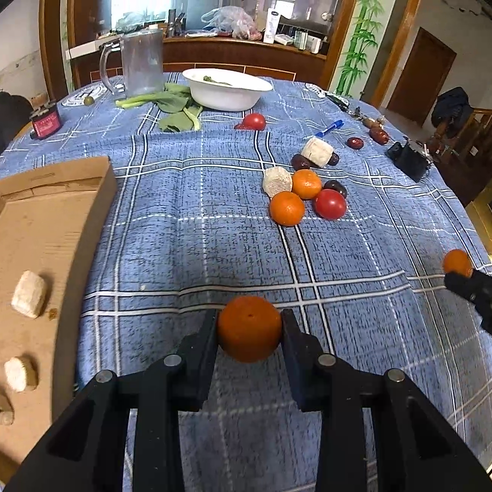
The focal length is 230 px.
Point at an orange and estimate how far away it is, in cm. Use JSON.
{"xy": [249, 328], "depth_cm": 10.0}
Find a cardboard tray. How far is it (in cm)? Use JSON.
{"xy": [73, 212], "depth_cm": 18.2}
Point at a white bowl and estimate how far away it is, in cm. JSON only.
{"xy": [226, 89], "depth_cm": 27.4}
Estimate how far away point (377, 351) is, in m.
0.155
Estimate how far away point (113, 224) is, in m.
0.184
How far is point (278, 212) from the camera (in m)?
0.198
